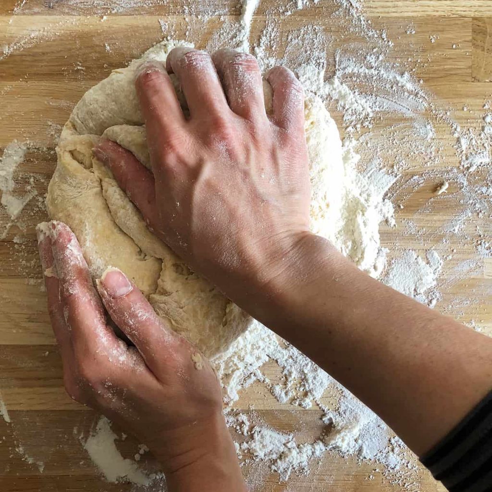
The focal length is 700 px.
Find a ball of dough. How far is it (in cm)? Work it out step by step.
Location: (130, 230)
Endpoints: (56, 152), (332, 238)
Apparent span = sqrt((332 - 56)**2 + (238 - 152)**2) = 289 px
Actual span ~ 16.5 cm
Distance from the camera = focal length * actual span / apparent span = 700 * 16.5 / 289 = 40.0 cm
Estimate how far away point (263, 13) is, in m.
0.47
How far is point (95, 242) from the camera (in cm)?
39.1
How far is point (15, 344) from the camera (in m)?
0.44
